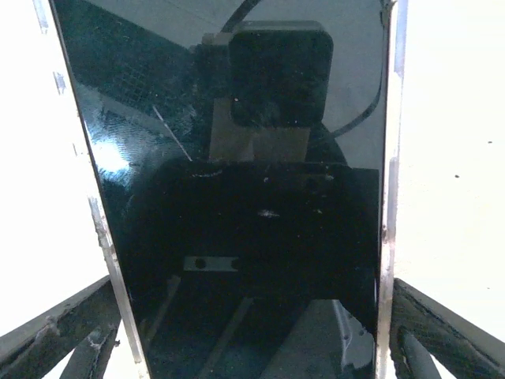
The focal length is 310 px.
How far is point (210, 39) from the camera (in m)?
0.068
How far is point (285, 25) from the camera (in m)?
0.067
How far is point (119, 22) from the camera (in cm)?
6.8
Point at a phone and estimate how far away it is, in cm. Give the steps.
Position in the image: (233, 118)
Edges: (100, 189), (383, 189)
Span in pixels = 383 - 100 = 283 px
Physical span ~ 7.1 cm
Depth = focal length * physical span / span in pixels = 310 * 7.1 / 283 = 7.8 cm
